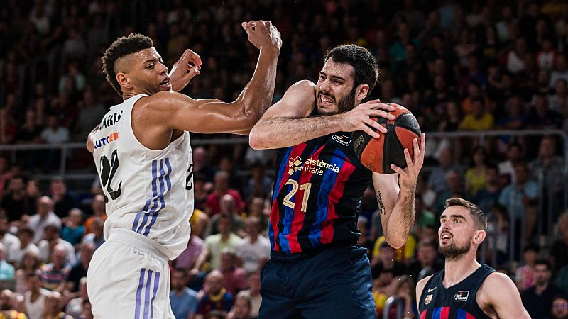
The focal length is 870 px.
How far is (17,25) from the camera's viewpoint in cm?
1956

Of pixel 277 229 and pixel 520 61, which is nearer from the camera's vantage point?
pixel 277 229

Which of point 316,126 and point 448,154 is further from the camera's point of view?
point 448,154

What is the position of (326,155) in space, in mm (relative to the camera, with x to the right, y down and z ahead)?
(266, -24, 5391)

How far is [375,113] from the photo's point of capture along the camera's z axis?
480 centimetres

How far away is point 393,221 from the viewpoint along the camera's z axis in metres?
5.38

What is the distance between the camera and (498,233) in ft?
37.3

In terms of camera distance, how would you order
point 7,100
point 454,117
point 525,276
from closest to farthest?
point 525,276 → point 454,117 → point 7,100

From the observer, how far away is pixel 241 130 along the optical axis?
5324mm

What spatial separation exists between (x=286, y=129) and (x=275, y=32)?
813mm

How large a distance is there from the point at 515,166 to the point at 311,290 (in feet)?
24.0

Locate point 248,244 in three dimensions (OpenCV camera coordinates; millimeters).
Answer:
(-496, 1198, 12289)

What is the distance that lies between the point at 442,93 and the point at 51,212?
6.65 m

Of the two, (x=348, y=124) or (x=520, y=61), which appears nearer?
(x=348, y=124)

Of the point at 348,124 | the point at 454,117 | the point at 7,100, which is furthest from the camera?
the point at 7,100

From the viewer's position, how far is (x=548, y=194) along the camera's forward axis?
1156 cm

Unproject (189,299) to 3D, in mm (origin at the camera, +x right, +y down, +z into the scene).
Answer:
(-1278, 1891, 11734)

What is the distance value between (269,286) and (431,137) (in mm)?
7892

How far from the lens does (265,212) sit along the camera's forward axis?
41.9ft

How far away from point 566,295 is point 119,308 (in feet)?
22.2

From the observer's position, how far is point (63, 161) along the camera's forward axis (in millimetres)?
15781

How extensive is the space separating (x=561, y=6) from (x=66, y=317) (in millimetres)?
9306

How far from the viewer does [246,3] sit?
1762cm
